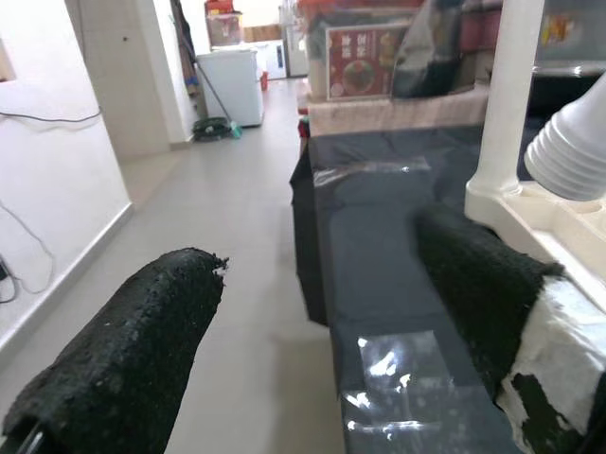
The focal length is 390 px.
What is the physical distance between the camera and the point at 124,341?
6.2cm

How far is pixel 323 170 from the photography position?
61.6cm

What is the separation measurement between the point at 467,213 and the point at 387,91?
2.496 feet

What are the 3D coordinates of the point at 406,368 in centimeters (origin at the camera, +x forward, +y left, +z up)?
(26.2, -6.8, -9.6)

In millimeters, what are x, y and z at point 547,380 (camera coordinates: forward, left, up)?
(62, -39, -25)

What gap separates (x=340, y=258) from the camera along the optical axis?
38.9cm

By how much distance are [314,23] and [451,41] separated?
386 millimetres

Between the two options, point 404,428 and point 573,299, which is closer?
point 573,299

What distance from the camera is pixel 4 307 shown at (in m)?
1.269

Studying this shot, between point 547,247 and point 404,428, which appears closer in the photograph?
point 404,428

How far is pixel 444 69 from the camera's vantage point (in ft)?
3.506

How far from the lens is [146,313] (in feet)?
0.225

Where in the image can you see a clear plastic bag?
(407, 379)

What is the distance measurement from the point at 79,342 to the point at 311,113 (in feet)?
3.570

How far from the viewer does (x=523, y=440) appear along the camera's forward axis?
2.66 inches

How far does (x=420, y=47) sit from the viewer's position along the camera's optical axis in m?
1.043

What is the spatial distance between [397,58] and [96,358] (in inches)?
44.66

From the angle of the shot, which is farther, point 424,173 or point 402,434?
point 424,173
